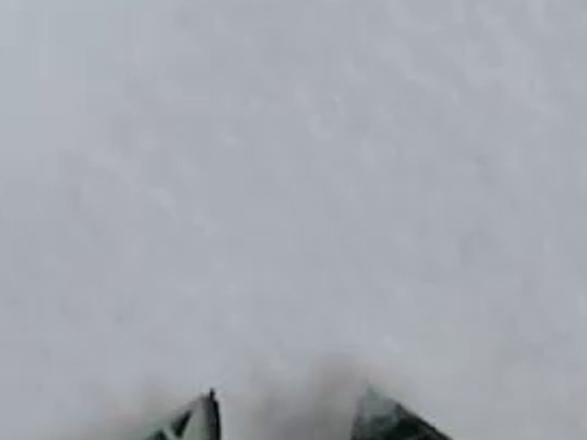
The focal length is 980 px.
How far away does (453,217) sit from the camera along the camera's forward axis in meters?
0.126

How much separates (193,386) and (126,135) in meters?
0.034

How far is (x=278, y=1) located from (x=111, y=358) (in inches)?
2.00

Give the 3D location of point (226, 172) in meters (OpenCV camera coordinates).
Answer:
(-0.009, -0.006, 0.126)

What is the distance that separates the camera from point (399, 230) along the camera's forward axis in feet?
0.415

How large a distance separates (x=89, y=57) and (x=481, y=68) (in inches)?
1.95

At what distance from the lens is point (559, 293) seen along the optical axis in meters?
0.127

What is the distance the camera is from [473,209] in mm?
126

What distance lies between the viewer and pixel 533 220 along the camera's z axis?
0.414ft

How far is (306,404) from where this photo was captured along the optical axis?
12.8 cm

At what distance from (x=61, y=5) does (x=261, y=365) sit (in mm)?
53

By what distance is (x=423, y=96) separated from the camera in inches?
4.94

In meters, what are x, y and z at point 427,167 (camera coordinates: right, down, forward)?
(0.017, -0.007, 0.126)

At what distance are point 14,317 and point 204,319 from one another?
2.5 centimetres

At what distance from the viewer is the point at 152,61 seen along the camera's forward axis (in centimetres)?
12.5

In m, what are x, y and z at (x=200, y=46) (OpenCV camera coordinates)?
(-0.012, -0.022, 0.125)

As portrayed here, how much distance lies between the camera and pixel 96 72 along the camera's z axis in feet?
0.412

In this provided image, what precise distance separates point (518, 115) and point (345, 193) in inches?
0.93
